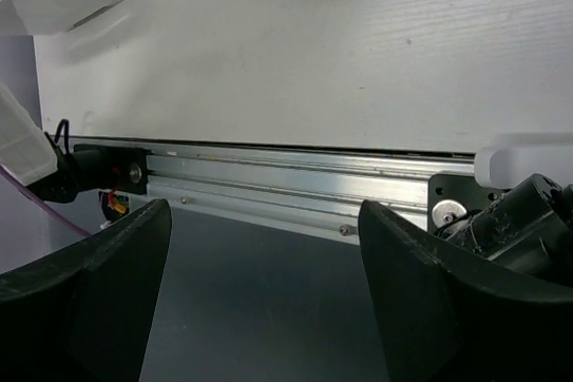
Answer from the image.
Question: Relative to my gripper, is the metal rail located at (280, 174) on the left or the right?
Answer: Pretty sure it's right.

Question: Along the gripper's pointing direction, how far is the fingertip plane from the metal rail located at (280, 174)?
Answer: Close to 19.4 centimeters.

